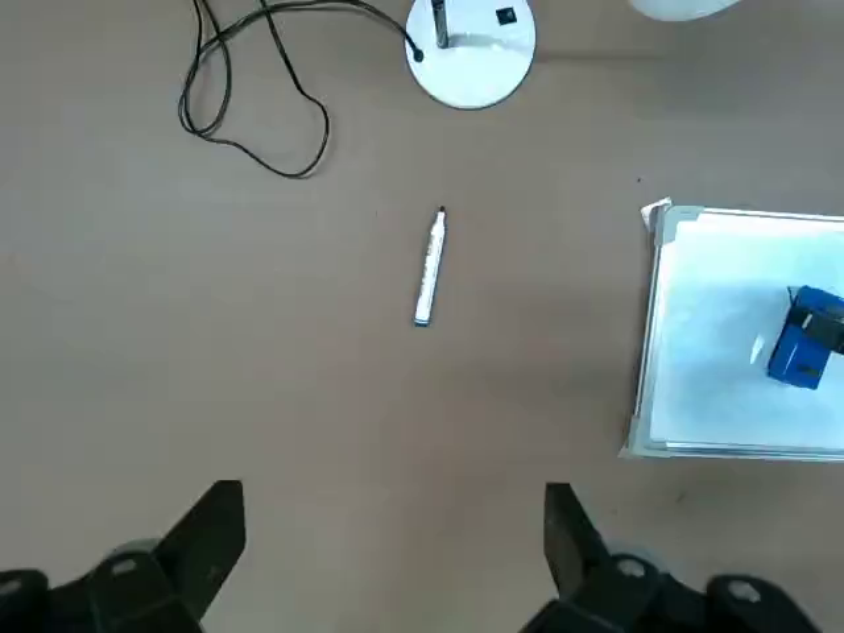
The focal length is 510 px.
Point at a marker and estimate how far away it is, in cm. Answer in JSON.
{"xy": [438, 230], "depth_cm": 57.2}
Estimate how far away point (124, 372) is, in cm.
59.7
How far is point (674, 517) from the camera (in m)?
0.637
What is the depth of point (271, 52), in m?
0.547
